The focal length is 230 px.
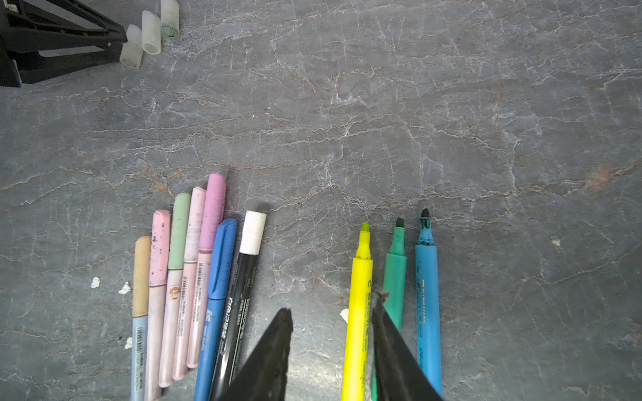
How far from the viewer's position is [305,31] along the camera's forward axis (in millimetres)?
222

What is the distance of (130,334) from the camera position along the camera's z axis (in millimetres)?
187

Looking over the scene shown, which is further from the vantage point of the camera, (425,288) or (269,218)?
(269,218)

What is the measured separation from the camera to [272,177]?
19.9cm

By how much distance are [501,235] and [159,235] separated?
0.27 metres

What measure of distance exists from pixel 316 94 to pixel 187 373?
0.24 m

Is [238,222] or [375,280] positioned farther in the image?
[238,222]

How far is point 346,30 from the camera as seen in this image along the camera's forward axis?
8.56 inches

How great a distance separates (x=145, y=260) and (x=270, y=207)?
4.25 inches

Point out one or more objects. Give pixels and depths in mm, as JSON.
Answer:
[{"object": "uncapped green marker", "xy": [395, 267], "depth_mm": 162}, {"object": "white cap", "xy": [253, 233], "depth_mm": 178}, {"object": "bare-tipped yellow highlighter", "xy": [361, 295], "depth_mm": 161}]

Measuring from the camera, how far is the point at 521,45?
0.20 metres

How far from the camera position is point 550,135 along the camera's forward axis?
0.596 feet

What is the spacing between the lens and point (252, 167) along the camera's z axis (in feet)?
0.66

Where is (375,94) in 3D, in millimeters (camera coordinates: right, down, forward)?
(41, -82, 203)

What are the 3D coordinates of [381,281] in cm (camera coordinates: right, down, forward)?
(4.0, 6.4, 17.4)

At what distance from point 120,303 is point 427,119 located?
29.9 cm

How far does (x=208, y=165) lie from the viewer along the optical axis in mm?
207

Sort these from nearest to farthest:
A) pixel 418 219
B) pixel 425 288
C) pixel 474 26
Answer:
pixel 425 288, pixel 418 219, pixel 474 26
